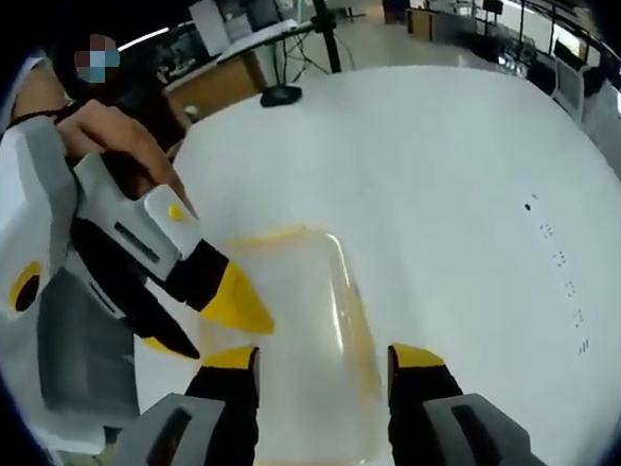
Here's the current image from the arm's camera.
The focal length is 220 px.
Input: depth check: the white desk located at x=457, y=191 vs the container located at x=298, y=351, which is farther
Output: the white desk
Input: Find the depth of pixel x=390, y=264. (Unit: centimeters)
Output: 20.9 centimetres
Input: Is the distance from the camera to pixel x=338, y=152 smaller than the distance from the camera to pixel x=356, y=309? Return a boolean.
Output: false
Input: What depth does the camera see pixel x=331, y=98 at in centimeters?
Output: 40.2 centimetres
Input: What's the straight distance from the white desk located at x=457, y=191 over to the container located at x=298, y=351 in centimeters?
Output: 25.4 centimetres
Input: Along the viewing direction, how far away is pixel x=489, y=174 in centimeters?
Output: 23.0 centimetres
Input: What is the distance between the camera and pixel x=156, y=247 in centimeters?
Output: 7.2 centimetres
